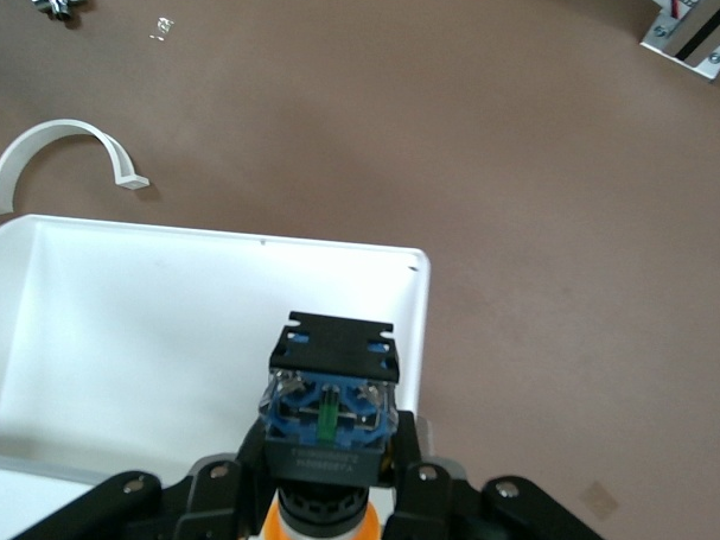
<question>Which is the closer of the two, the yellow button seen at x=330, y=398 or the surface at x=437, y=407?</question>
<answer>the yellow button seen at x=330, y=398</answer>
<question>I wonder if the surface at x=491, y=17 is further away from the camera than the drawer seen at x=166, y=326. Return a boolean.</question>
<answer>true</answer>
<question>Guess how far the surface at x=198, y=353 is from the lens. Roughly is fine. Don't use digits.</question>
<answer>eleven inches</answer>
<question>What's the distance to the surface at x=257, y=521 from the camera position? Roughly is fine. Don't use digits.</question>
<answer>five inches</answer>
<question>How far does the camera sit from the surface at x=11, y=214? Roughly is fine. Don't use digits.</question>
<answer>twenty-two inches</answer>
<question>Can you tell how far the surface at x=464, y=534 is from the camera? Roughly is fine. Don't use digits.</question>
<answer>four inches</answer>
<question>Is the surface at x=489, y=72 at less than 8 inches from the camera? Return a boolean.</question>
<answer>false</answer>
